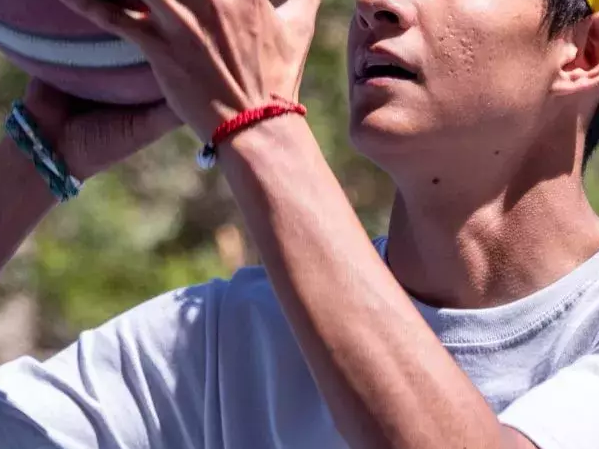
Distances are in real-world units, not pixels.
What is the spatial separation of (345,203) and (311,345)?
172 millimetres

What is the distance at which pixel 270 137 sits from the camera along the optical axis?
8.69ft

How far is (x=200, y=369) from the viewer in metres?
3.26

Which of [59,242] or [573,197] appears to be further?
[59,242]

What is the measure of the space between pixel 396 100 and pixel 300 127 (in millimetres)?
318

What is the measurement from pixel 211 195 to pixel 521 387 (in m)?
13.8

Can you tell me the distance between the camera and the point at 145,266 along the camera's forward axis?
14254 millimetres

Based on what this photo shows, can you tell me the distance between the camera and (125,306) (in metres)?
14.3

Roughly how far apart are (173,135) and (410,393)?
39.0 feet

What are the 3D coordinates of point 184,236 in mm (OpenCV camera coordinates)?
(-837, 87, 16976)

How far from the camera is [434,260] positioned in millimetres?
3102

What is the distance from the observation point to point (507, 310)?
2999 mm

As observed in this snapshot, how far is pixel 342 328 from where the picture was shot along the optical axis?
8.45 ft

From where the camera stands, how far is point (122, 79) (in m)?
3.06

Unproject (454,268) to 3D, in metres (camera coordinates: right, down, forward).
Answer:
(0.20, 0.06, 3.08)

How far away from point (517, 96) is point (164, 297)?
0.66 m

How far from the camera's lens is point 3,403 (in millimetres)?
3281

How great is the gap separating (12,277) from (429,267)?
1199cm

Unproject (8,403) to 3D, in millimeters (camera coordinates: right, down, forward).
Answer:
(-407, 250, 3277)
